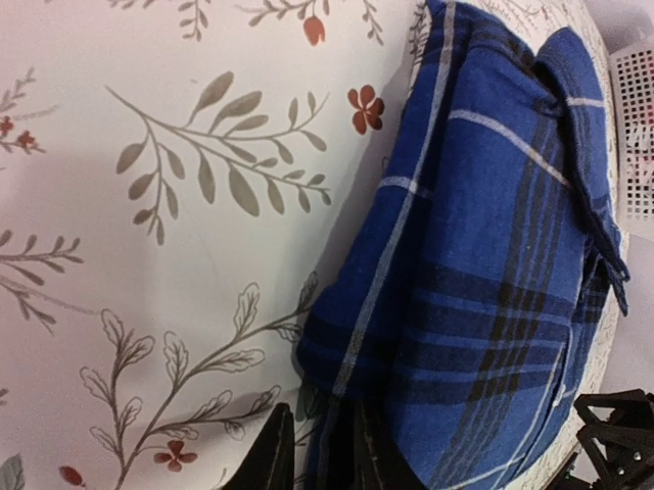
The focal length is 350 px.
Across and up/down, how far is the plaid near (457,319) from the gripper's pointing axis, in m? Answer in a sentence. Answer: The alignment correction needed for the plaid near (457,319) in gripper coordinates is 0.036 m right and 0.030 m up.
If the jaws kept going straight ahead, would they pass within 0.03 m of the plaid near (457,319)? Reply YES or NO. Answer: NO
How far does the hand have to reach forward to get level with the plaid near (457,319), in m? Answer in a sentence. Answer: The remaining forward travel before the fingers are even with the plaid near (457,319) is 0.009 m.
